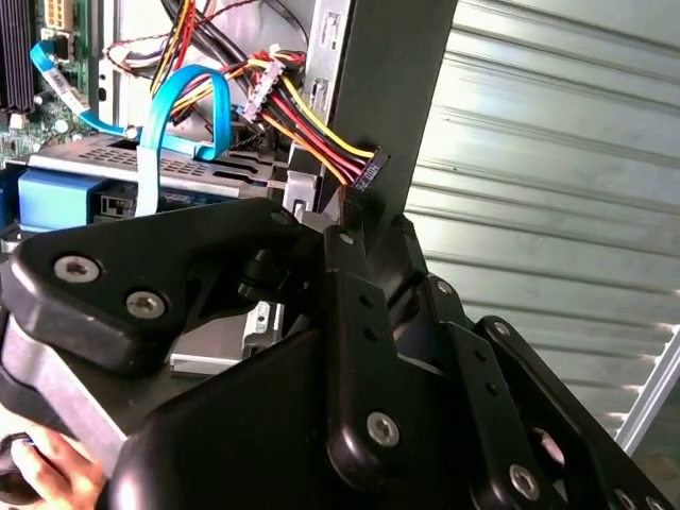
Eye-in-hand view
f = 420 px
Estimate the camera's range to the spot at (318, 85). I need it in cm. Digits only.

15.7

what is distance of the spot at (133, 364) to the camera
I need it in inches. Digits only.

2.7

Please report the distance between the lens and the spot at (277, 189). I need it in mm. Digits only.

211

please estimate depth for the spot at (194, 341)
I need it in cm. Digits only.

20.7

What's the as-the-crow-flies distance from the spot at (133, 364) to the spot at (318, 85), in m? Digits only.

0.123

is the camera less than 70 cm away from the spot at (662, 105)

yep

